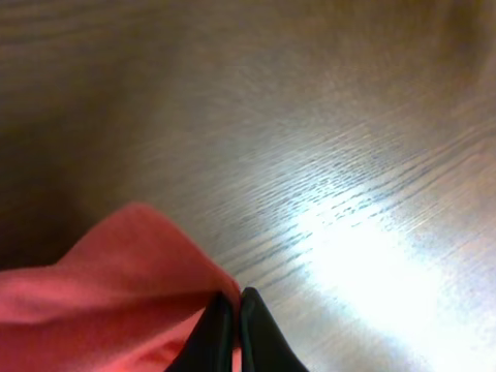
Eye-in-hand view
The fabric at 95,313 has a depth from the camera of 5.9 in.
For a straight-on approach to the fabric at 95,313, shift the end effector 2.5 in to the left and 1.7 in down.
